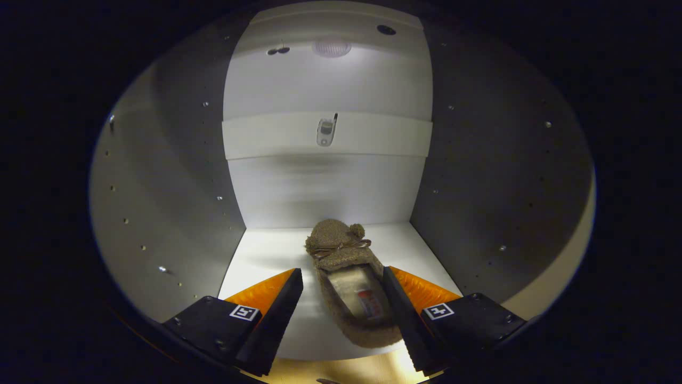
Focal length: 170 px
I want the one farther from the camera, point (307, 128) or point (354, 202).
Point (354, 202)

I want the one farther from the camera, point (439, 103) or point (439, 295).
Point (439, 103)

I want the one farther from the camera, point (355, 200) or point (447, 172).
Point (355, 200)

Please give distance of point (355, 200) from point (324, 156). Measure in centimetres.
10.8 centimetres

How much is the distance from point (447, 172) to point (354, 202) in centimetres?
17.3 centimetres

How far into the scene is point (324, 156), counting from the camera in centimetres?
26.0 centimetres

